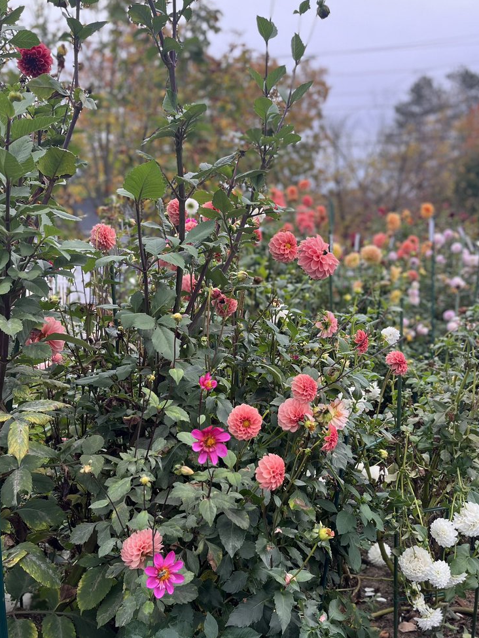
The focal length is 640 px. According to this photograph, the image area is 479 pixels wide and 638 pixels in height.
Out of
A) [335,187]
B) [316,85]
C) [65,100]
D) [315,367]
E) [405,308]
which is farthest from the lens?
[335,187]

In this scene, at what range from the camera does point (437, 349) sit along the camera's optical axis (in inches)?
94.2

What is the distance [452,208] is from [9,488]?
17198mm

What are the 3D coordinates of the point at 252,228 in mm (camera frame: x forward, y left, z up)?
(1454, -30, 205)

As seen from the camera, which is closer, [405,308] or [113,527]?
[113,527]

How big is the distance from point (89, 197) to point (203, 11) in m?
2.34

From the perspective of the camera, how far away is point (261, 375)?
1532 millimetres

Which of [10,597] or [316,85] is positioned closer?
[10,597]

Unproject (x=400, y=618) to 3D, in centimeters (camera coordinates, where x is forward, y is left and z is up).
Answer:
(193, -49, -91)

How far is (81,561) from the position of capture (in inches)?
51.6

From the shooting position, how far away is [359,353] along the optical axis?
61.4 inches

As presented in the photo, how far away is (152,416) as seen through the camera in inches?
54.9

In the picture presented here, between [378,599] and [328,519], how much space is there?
667 millimetres

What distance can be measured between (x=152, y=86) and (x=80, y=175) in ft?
4.85

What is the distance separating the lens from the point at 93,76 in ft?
22.9

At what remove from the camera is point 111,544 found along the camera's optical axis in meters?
1.19

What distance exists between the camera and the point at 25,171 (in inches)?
45.9

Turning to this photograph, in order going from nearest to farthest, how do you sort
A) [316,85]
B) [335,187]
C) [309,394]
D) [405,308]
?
1. [309,394]
2. [405,308]
3. [316,85]
4. [335,187]

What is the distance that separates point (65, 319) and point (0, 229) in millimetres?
562

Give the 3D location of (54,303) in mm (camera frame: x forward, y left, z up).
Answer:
(1471, 424, 35)

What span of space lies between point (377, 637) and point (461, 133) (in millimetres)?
20939

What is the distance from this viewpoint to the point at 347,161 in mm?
17240

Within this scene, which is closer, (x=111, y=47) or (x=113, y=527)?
(x=113, y=527)
